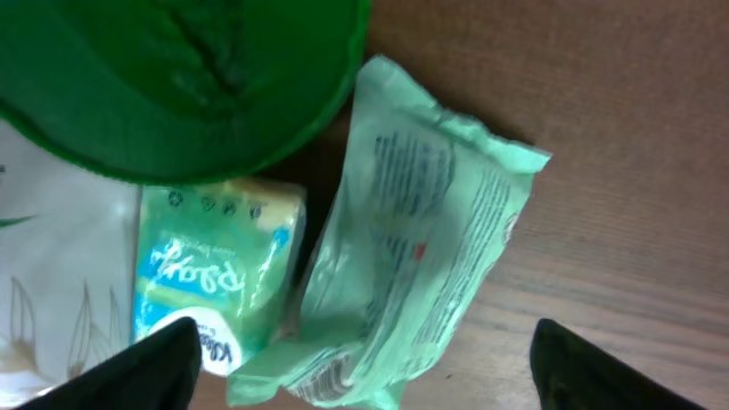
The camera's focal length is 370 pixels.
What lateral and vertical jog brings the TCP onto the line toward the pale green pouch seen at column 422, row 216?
right by 1.9 cm, up by 1.9 cm
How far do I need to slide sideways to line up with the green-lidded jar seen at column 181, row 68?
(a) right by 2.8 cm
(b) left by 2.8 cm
(b) left by 2.8 cm
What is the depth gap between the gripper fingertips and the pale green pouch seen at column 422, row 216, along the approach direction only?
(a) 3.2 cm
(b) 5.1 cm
(a) 3.2 cm
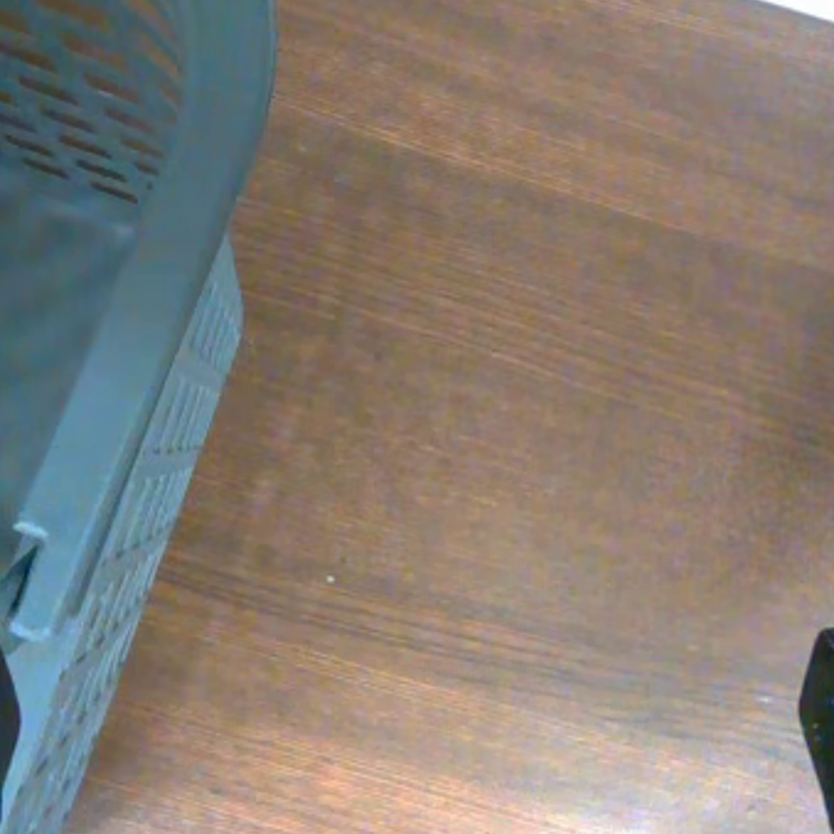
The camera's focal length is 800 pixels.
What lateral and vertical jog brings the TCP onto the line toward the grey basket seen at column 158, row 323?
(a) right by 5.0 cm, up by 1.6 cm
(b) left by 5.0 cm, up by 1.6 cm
(b) left by 5.0 cm, up by 1.6 cm
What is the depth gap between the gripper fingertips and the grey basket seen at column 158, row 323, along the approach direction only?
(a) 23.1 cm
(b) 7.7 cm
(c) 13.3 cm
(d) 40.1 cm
(b) 7.7 cm
